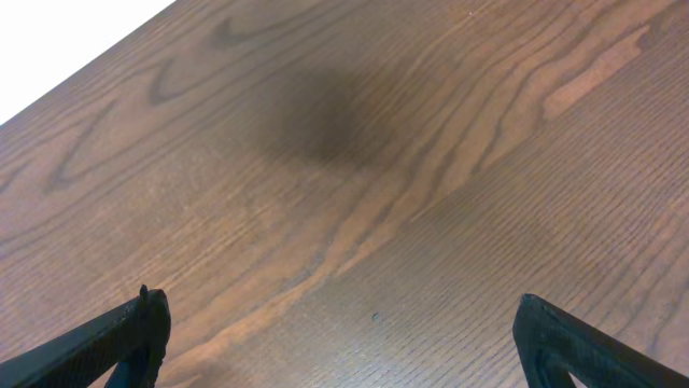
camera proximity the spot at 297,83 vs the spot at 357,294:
spot at 357,294
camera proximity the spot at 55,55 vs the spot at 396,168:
spot at 396,168
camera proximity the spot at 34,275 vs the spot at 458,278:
spot at 458,278
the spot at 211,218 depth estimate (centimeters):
32.1
